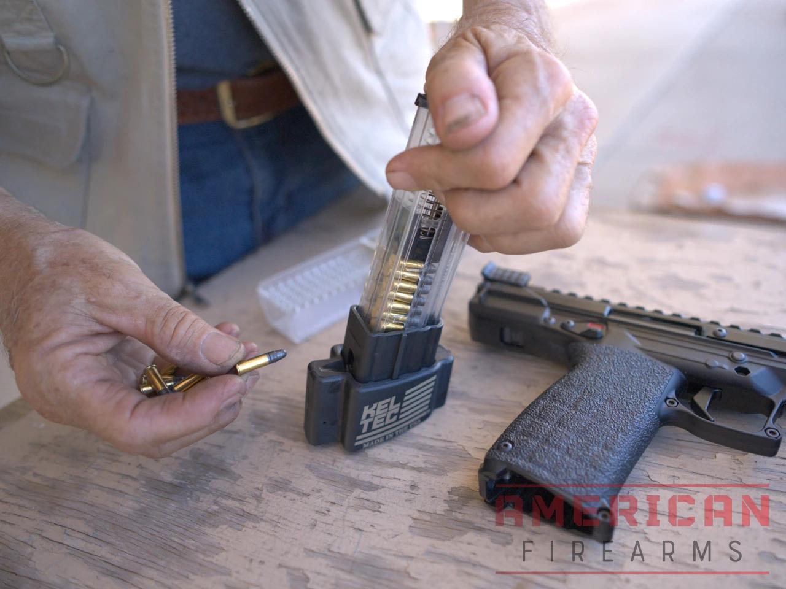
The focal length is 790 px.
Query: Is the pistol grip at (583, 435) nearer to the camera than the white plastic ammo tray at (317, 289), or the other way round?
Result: The pistol grip is closer to the camera.
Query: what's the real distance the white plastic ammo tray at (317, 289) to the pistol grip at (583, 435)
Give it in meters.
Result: 0.236 meters or so.
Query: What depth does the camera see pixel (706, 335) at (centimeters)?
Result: Looks like 46.0 centimeters.
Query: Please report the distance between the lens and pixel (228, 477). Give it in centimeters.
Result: Its depth is about 42.8 centimeters.
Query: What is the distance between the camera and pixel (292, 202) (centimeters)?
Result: Around 67.4 centimeters.
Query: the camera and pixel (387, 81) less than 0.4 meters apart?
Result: Nope.
